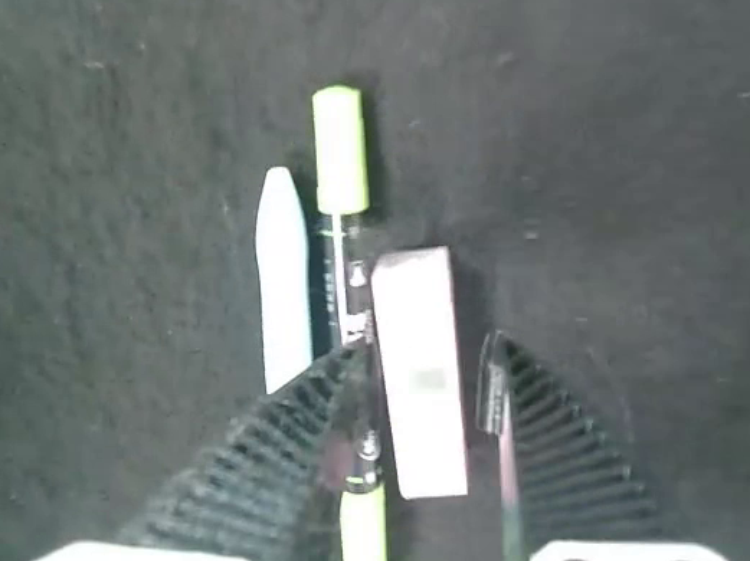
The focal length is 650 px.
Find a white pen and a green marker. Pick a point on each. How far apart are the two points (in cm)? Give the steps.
White pen: at (284, 281), depth ≈ 15.3 cm
Green marker: at (339, 150), depth ≈ 14.3 cm
Difference across the image ≈ 3.2 cm
Depth difference = 15.3 − 14.3 = 1.0 cm
Straight-line distance = √(difference across the image² + depth difference²) = √(3.2² + 1.0²) = 3.4 cm
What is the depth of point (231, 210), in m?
0.16
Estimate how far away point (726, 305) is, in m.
0.16
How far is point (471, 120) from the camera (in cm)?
14.7
